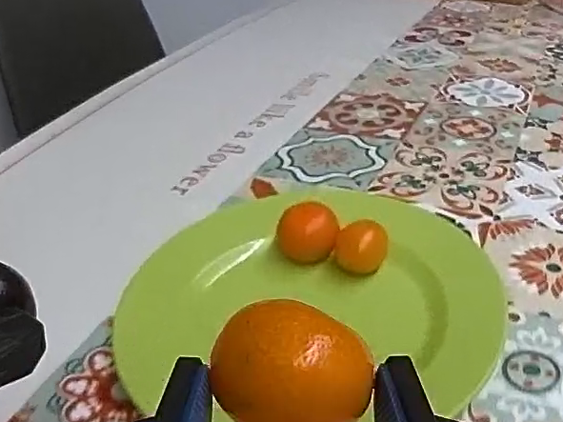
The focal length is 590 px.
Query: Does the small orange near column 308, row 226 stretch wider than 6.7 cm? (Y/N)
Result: N
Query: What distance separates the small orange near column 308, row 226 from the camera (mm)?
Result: 360 mm
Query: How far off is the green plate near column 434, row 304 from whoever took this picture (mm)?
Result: 325 mm
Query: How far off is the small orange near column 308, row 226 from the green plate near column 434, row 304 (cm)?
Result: 9 cm
